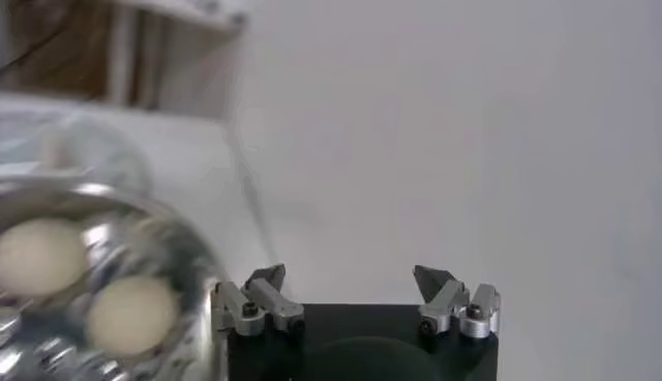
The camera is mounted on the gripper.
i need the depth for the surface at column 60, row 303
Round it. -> About 32 cm.
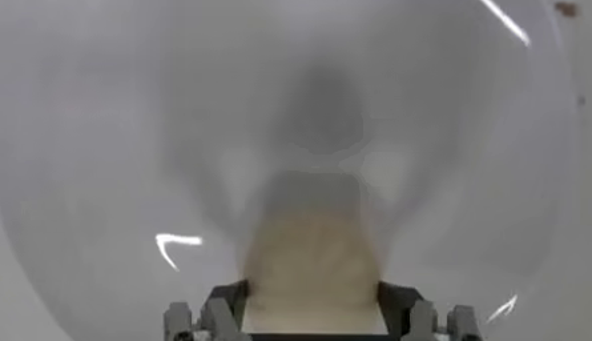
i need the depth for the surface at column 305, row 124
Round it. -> About 25 cm.
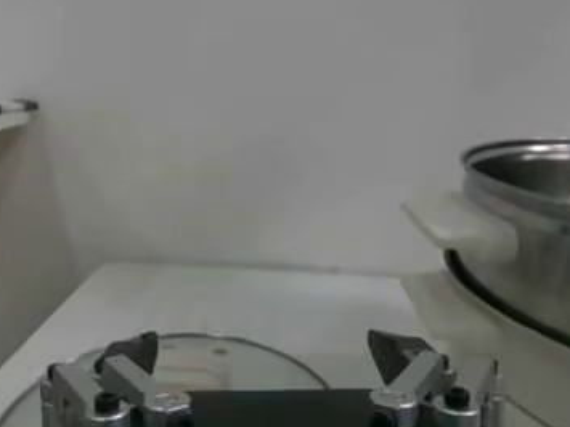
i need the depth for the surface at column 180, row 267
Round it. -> About 72 cm.
